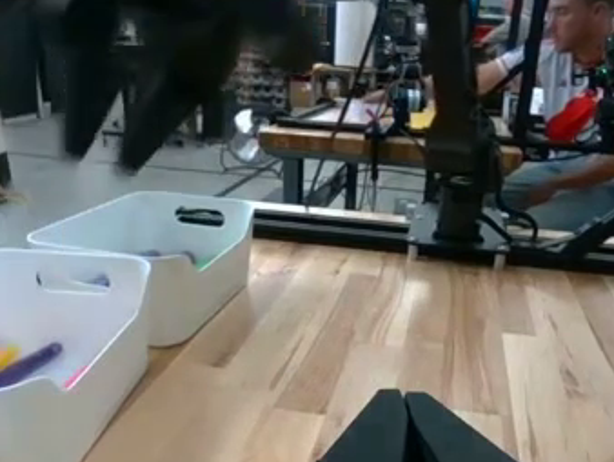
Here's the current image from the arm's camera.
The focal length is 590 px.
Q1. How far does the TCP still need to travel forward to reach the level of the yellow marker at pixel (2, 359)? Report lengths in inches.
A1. 11.9

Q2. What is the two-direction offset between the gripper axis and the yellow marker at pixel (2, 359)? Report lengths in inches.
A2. 10.9 to the left / 4.7 down

